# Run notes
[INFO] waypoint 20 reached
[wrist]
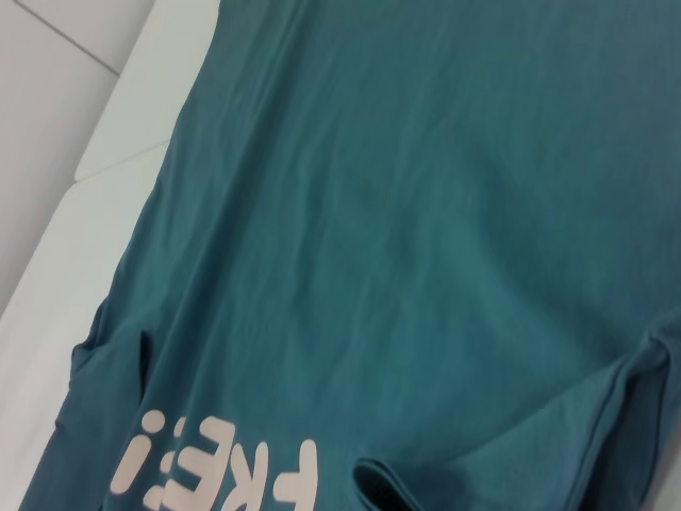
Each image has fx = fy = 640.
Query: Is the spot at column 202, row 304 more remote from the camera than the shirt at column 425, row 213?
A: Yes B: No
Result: A: Yes
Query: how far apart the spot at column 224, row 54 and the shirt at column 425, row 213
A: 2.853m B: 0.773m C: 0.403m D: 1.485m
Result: C: 0.403m
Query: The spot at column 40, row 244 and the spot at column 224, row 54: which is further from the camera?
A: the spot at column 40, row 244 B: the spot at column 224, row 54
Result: A: the spot at column 40, row 244
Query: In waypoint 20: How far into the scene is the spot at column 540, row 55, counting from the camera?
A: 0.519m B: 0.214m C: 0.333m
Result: C: 0.333m
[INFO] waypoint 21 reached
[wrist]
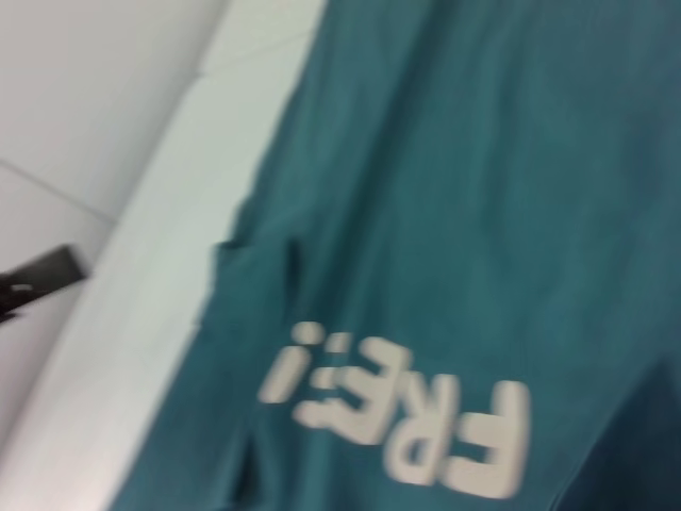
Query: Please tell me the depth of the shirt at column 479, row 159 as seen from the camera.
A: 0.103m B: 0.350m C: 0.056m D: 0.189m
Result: B: 0.350m
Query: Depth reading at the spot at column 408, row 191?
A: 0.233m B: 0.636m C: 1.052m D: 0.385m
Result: D: 0.385m
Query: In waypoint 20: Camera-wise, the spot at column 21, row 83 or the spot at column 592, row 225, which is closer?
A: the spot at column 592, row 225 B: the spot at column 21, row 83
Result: A: the spot at column 592, row 225
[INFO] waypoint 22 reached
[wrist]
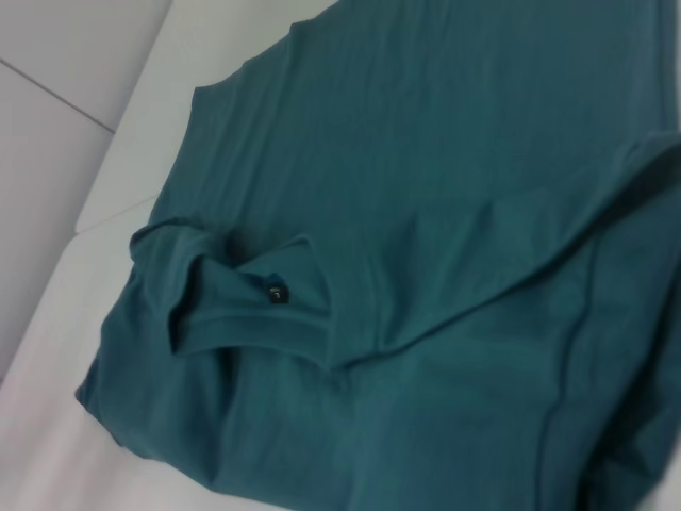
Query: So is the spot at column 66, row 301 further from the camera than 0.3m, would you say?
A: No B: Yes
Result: B: Yes
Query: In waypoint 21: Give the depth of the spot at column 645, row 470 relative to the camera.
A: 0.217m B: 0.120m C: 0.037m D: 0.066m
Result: A: 0.217m
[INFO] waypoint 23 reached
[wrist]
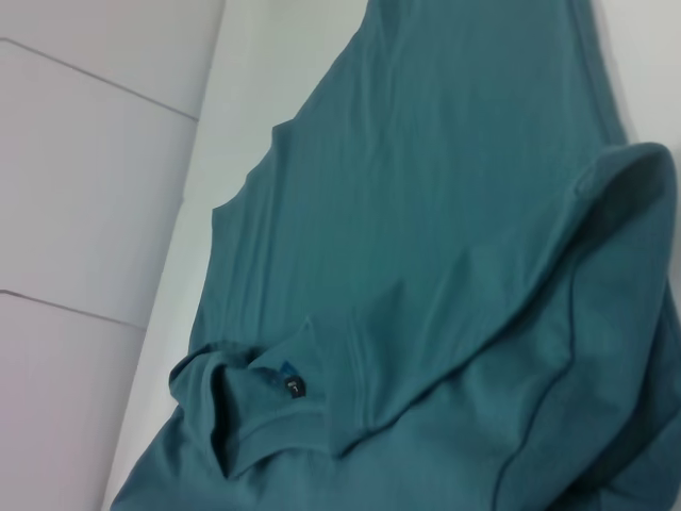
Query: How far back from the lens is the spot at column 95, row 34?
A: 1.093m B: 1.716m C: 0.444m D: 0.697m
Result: A: 1.093m
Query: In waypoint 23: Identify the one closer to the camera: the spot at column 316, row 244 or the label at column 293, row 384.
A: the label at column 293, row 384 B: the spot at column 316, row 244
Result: A: the label at column 293, row 384
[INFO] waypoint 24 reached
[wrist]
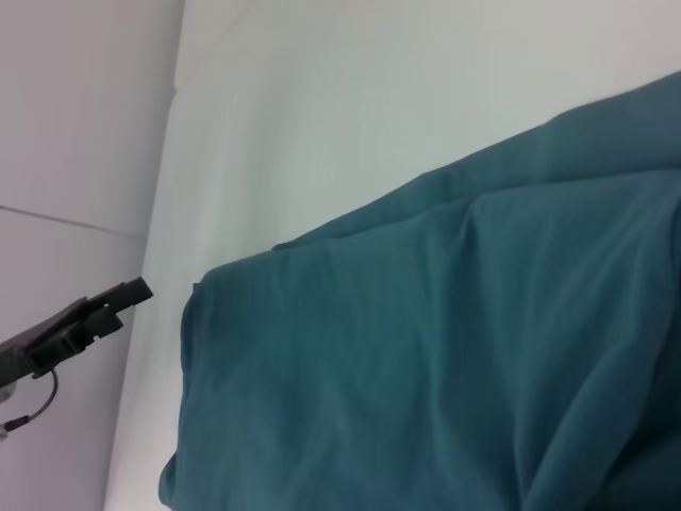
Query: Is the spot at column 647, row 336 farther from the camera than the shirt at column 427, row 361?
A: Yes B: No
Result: B: No
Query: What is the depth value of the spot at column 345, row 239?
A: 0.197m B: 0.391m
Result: B: 0.391m
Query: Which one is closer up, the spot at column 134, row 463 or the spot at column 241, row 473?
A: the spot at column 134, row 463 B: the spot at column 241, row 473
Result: B: the spot at column 241, row 473
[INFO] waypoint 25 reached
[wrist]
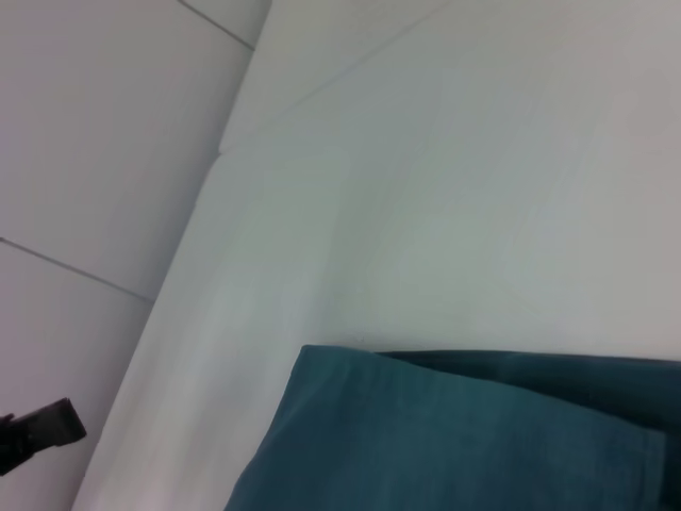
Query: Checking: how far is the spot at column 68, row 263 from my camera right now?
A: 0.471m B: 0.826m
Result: B: 0.826m
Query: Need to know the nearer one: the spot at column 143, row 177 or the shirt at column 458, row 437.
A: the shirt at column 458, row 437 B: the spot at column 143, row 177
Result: A: the shirt at column 458, row 437
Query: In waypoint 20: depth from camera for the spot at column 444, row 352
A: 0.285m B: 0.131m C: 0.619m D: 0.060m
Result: A: 0.285m
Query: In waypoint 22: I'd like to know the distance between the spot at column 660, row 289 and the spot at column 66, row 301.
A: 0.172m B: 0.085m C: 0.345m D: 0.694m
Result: D: 0.694m
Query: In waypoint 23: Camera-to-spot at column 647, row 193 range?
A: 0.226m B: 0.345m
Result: A: 0.226m
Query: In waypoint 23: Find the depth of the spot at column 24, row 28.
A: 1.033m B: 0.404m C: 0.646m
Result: A: 1.033m
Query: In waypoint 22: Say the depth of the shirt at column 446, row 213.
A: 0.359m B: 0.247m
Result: A: 0.359m
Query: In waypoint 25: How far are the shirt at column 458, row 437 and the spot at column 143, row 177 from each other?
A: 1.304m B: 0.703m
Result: B: 0.703m
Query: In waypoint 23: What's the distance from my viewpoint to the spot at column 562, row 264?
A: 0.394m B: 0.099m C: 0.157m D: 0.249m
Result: D: 0.249m
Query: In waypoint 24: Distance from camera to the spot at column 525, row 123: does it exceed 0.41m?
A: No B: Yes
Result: A: No
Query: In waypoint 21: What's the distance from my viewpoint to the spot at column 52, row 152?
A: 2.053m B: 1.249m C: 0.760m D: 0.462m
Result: C: 0.760m
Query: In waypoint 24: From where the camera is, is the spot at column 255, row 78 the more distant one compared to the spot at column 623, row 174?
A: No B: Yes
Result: B: Yes
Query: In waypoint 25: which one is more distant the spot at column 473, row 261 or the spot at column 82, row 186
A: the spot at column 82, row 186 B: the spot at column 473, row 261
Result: A: the spot at column 82, row 186
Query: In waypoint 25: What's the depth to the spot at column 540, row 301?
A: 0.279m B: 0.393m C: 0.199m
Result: A: 0.279m
